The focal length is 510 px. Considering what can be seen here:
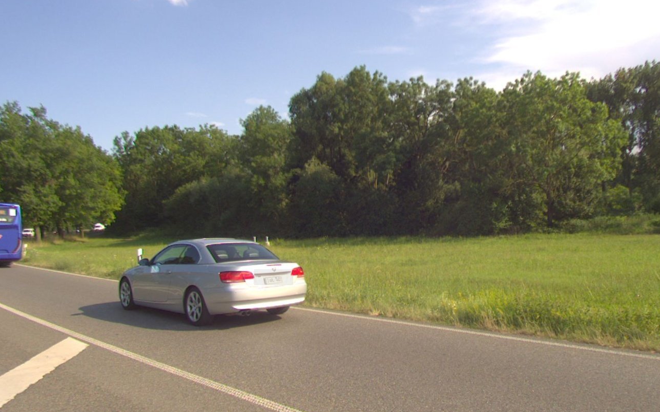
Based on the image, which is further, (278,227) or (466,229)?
(278,227)

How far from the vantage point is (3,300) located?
41.4 feet

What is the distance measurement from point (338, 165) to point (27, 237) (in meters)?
41.3

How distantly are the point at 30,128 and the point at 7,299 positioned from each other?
53.0 meters

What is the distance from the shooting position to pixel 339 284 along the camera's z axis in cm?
768

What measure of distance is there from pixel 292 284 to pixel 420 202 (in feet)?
144

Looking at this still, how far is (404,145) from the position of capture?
49.2 metres

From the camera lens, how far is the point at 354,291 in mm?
7388

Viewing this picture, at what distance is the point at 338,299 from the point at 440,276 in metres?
9.57

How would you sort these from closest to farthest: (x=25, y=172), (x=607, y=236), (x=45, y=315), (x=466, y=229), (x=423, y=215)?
(x=45, y=315) → (x=607, y=236) → (x=466, y=229) → (x=423, y=215) → (x=25, y=172)

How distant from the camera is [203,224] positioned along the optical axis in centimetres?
7284

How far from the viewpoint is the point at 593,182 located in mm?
44390

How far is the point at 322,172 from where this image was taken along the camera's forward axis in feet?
189

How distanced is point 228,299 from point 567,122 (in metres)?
43.4

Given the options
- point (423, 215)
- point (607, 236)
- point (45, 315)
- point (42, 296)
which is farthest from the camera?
point (423, 215)

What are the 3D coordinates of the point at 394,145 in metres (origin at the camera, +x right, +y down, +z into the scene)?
(6.19, -5.53, 48.31)

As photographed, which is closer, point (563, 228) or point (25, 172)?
point (563, 228)

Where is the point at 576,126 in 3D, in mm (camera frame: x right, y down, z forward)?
(19294, -6110, 38749)

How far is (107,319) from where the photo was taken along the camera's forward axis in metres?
9.50

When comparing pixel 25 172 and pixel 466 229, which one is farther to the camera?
pixel 25 172

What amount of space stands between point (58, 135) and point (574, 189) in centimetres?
5864

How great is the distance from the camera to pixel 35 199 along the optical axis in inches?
2323

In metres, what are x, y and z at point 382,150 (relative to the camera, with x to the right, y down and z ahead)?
(5.36, -5.37, 51.13)
